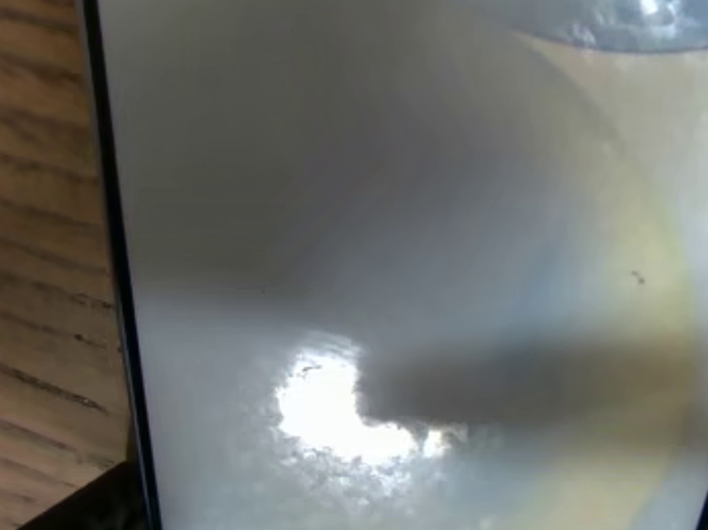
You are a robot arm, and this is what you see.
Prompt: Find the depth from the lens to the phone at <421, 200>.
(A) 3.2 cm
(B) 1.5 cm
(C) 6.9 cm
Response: C

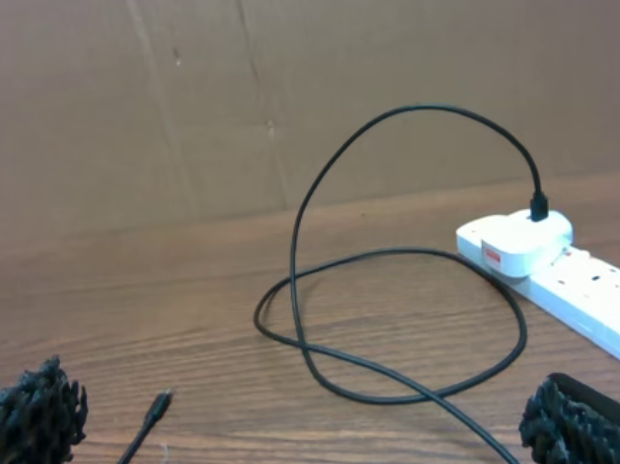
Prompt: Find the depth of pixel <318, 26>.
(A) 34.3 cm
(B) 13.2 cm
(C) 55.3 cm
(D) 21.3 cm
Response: C

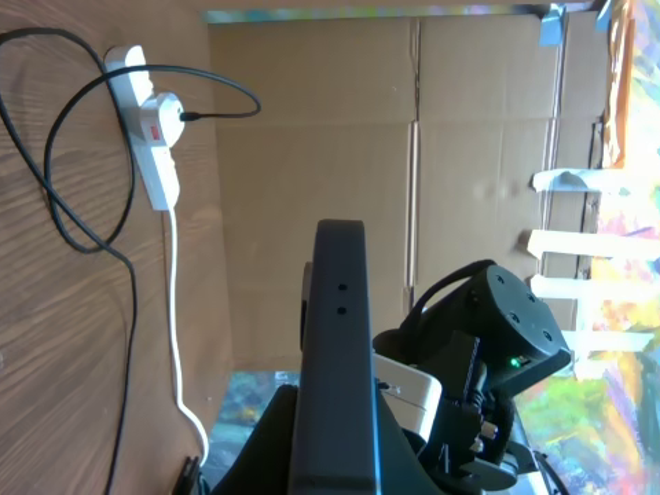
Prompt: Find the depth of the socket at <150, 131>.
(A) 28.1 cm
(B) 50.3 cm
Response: B

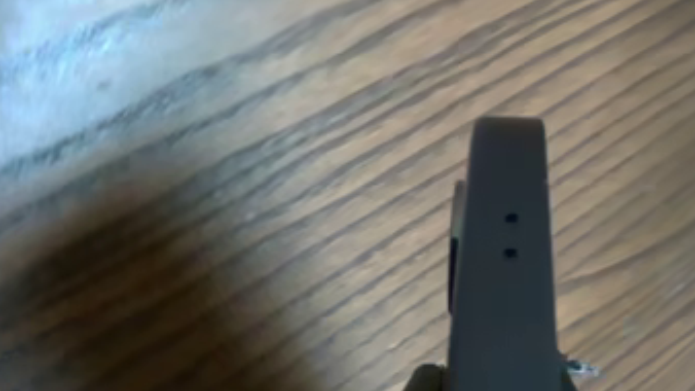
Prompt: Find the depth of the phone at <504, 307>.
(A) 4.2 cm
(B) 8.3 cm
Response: B

